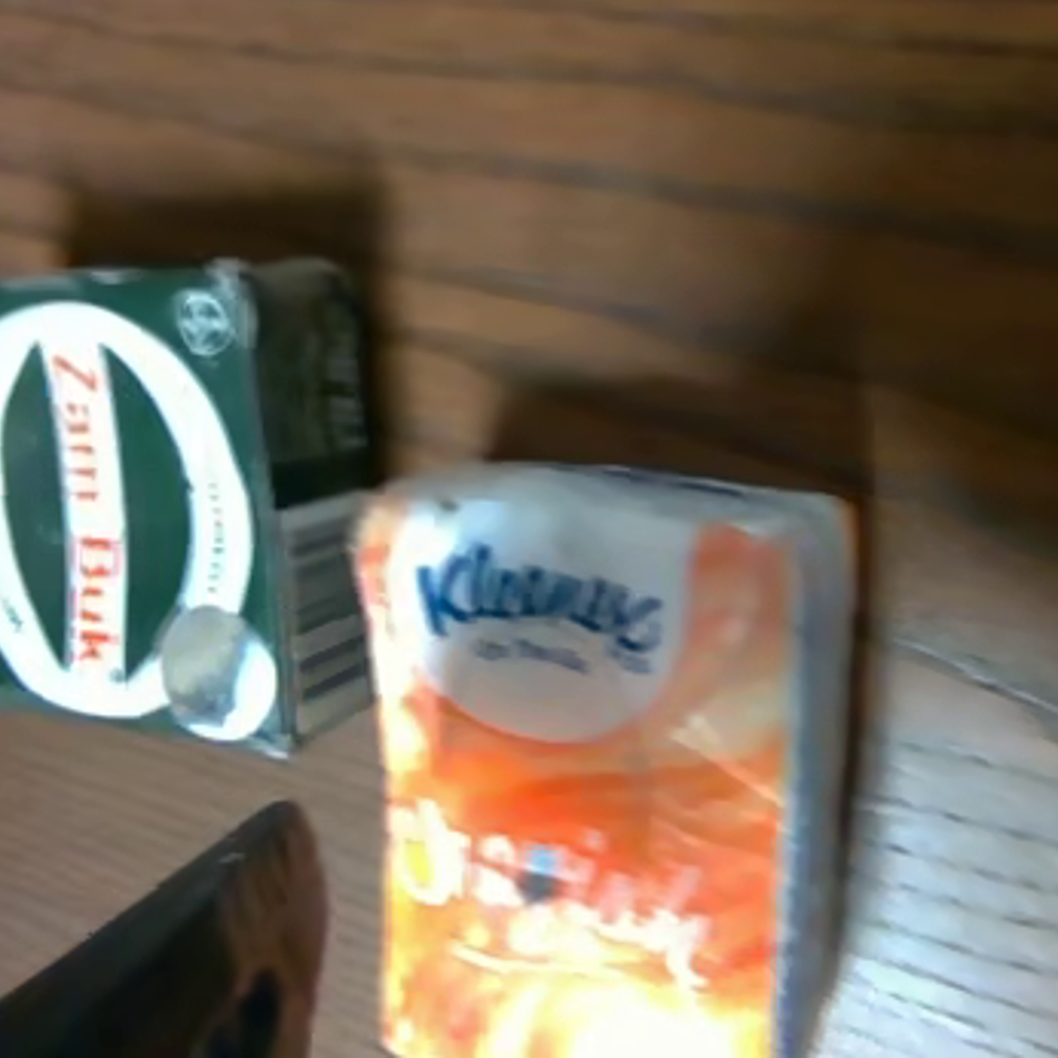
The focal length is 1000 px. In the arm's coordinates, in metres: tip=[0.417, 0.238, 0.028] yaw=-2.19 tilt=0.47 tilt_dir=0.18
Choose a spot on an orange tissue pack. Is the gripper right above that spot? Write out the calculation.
Orange tissue pack: pixel (616, 756)
Spot straight below the gripper: (691, 838)
Error right in the image ≈ -0.008 m
Error up in the image ≈ 0.008 m
Image right, in the arm's axes = (cos(yaw), sin(yaw)) = (cos(-2.19), sin(-2.19)) = (-0.580, -0.814)
Image up, in the arm's axes = (-sin(yaw), cos(yaw)) = (0.814, -0.580)
Move = error right · image right + error up · image up = -0.008 · (-0.580, -0.814) + 0.008 · (0.814, -0.580) = (0.011, 0.002) m
New position = tip + move = (0.417, 0.238) + (0.011, 0.002) = (0.428, 0.240) m
Distance to move = √(0.011² + 0.002²) = 0.011 m
Lined up (within 0.02 m)? 0.011 < 0.02, so yes
